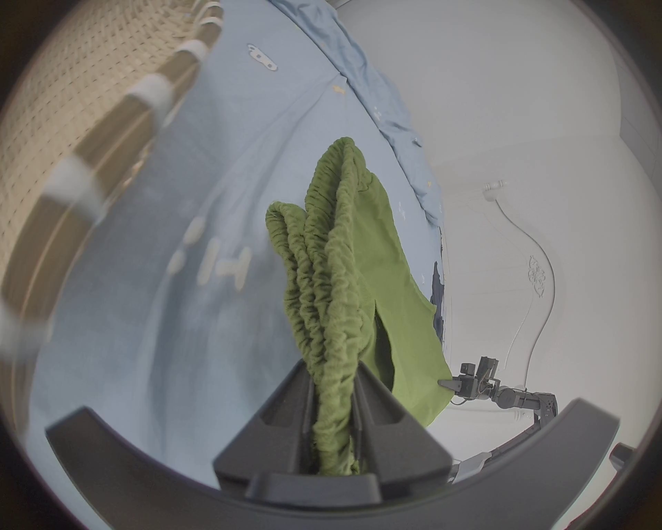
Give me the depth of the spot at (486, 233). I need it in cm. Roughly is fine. 87 cm
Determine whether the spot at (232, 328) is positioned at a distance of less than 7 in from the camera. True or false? True
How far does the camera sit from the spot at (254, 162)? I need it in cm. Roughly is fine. 12 cm
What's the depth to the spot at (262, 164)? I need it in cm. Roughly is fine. 12 cm
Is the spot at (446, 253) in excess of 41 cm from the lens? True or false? True
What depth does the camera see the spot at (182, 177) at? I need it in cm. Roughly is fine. 8 cm
